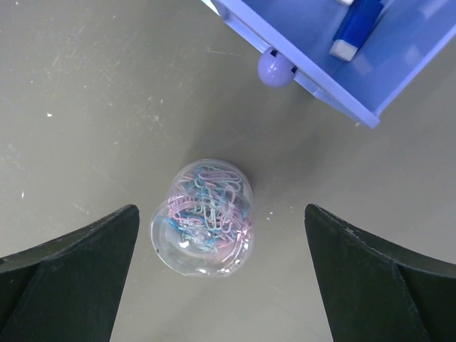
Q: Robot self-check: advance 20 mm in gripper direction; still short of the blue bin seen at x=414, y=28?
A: yes
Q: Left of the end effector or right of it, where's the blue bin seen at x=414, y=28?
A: For the blue bin seen at x=414, y=28, it's right.
